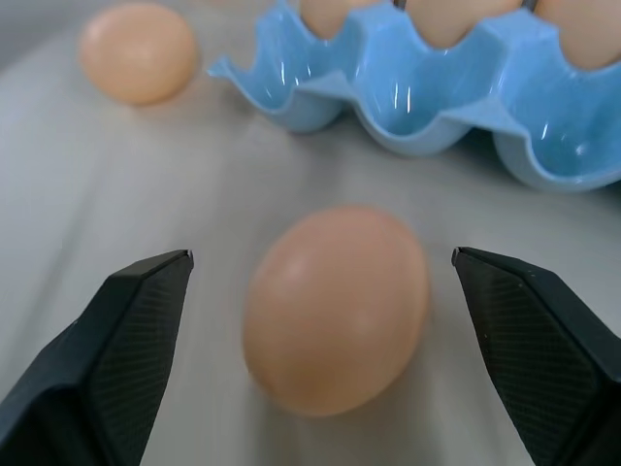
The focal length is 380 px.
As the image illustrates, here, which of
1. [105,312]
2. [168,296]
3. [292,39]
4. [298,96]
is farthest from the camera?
[292,39]

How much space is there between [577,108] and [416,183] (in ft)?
0.177

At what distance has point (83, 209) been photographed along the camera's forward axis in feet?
0.465

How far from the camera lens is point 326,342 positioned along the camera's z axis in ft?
0.243

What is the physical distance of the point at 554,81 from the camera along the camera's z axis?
0.388 ft

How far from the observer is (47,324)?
11.5cm

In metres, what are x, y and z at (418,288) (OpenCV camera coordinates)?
(0.025, 0.012, 0.083)

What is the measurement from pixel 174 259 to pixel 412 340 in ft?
0.189

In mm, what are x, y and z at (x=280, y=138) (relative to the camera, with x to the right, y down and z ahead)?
(-9, -37, 153)

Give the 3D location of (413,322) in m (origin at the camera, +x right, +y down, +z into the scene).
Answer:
(0.023, 0.019, 0.081)

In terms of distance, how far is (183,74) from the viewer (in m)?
0.175

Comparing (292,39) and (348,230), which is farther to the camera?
(292,39)

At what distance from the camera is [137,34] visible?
0.501 feet

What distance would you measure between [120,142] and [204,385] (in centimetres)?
11.4

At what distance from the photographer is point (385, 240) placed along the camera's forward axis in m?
0.083

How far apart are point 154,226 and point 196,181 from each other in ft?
0.077

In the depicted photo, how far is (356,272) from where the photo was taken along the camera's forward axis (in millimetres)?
78

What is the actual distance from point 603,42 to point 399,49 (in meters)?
0.062

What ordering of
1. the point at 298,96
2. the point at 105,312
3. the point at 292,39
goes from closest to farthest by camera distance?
the point at 105,312, the point at 298,96, the point at 292,39

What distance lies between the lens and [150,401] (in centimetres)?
7.3

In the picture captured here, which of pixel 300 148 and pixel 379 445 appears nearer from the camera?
pixel 379 445

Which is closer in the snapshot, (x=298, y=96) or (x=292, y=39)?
(x=298, y=96)

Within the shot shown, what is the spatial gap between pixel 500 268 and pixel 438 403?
0.035 meters
